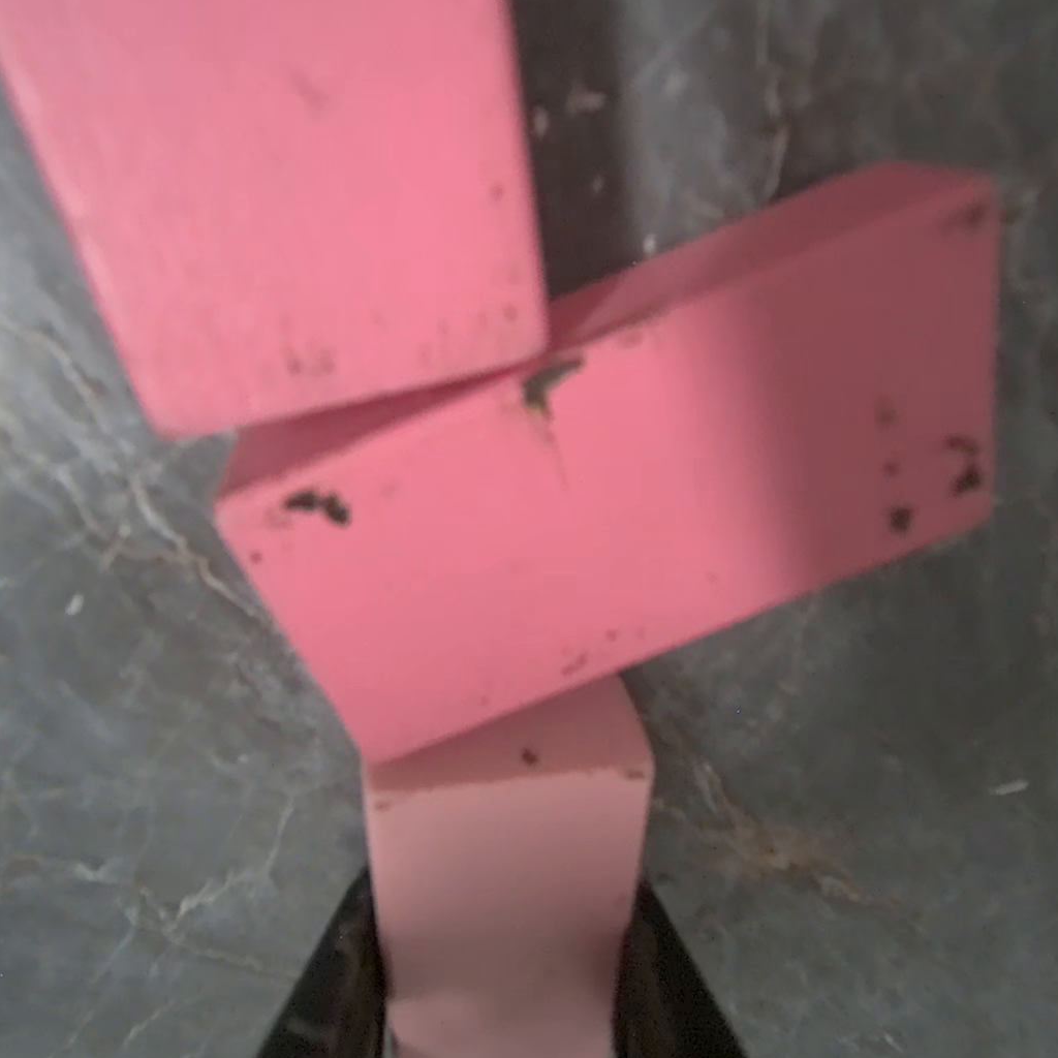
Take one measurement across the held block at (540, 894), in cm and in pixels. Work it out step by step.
Physical size ≈ 2.9 cm
Edges: (376, 913), (638, 884)
Apparent size = √((638 − 376)² + (913 − 884)²) = 264 px
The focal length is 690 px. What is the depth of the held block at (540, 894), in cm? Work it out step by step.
Depth = focal length × physical size ÷ apparent size = 690 × 2.9 ÷ 264 = 7.6 cm
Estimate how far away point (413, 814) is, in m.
0.068
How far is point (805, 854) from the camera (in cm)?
10.5
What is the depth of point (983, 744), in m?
0.099
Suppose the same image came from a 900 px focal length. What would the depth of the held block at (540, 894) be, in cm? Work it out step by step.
Depth = focal length × physical size ÷ apparent size = 900 × 2.9 ÷ 264 = 9.9 cm
